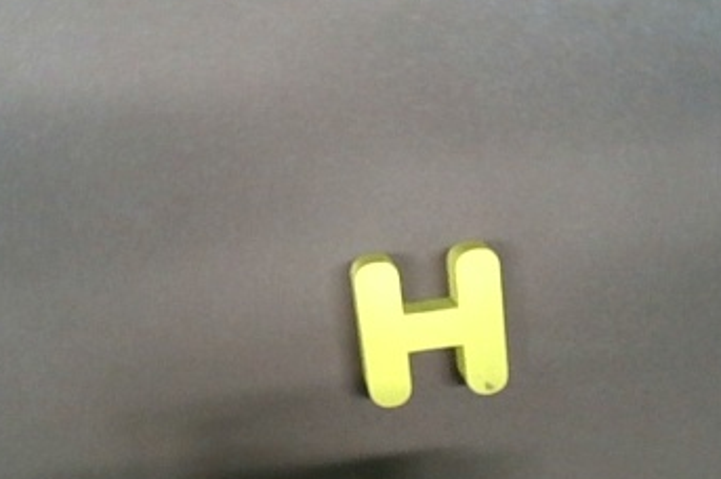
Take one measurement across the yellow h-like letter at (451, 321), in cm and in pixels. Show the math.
Real span: about 2.9 cm
Endpoints: (360, 333), (504, 315)
Span in the image = sqrt((504 - 360)^2 + (333 - 315)^2) = 145 px
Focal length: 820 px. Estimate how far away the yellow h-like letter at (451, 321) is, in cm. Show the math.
Depth = focal length * real span / span in the image = 820 * 2.9 / 145 = 16.4 cm
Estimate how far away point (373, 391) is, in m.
0.167
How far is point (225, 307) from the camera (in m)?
0.170
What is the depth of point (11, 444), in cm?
17.5
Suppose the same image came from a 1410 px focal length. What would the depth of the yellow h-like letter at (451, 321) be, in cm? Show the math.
Depth = focal length * real span / span in the image = 1410 * 2.9 / 145 = 28.2 cm
